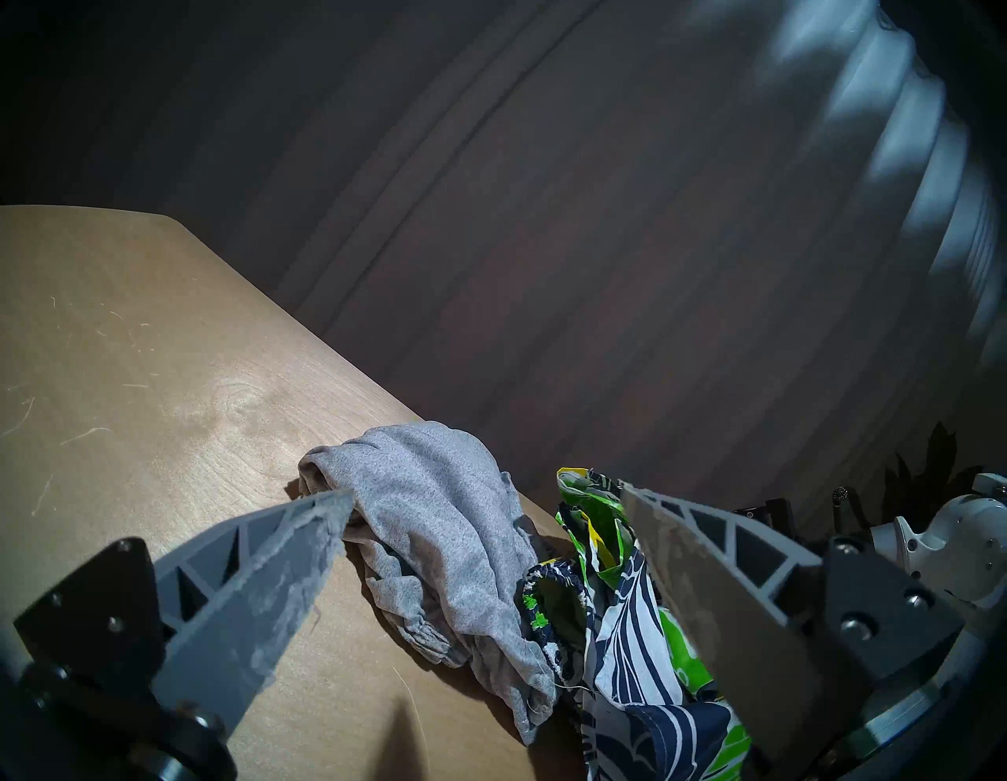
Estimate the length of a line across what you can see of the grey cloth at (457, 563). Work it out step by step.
True size ≈ 20.8 cm
Endpoints: (370, 430), (552, 708)
Size in pixels = √((552 − 370)² + (708 − 430)²) = 332 px
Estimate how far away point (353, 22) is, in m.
0.74
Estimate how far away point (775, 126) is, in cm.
83.8
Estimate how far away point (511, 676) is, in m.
0.19
